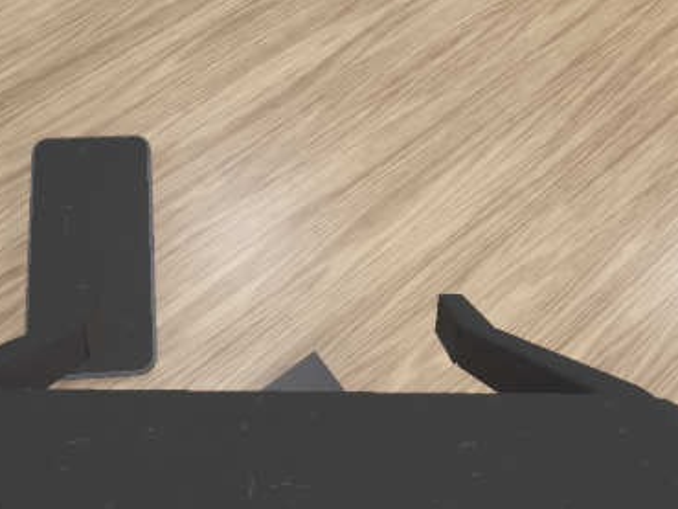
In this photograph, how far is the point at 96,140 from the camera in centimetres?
37.3

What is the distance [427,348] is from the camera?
15.04 inches

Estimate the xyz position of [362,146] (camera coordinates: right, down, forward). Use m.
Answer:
(0.015, -0.073, 0.420)

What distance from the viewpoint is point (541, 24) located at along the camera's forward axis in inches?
19.14

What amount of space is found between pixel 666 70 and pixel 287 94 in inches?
11.18

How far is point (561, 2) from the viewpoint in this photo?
1.632 feet

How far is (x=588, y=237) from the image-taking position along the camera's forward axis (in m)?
0.431

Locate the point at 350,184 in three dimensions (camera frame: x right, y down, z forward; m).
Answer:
(0.006, -0.046, 0.409)

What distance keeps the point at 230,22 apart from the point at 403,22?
0.127 meters

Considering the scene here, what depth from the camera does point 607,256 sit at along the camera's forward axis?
42.9 cm

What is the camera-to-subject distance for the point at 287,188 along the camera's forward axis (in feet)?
1.307

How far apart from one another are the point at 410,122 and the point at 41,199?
0.817 feet

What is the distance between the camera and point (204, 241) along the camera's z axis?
0.375 meters
